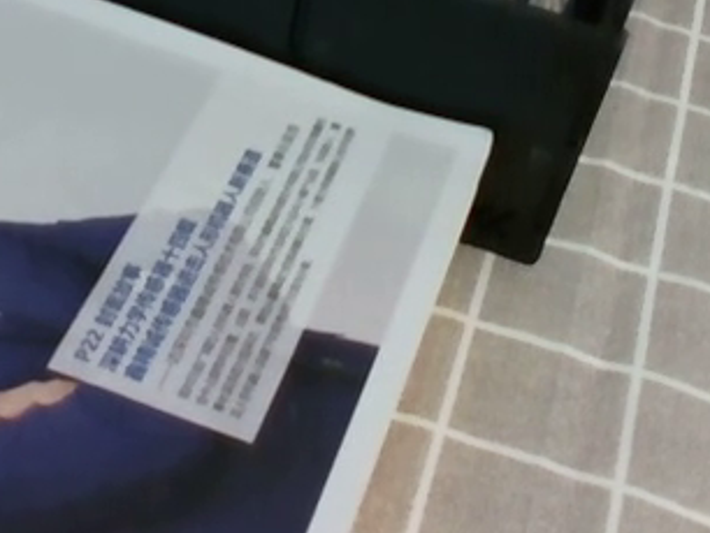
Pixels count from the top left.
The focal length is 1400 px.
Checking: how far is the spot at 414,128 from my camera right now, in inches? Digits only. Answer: 15.4
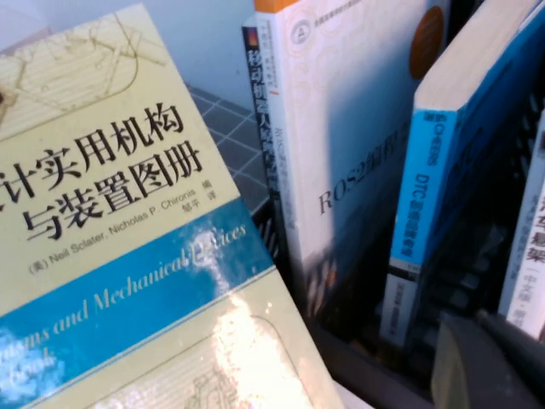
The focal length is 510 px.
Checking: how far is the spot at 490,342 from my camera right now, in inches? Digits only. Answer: 3.9
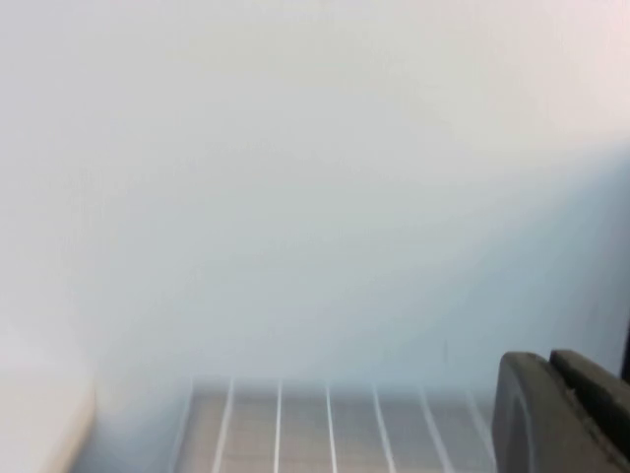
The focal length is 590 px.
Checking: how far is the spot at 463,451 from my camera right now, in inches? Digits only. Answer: 22.6
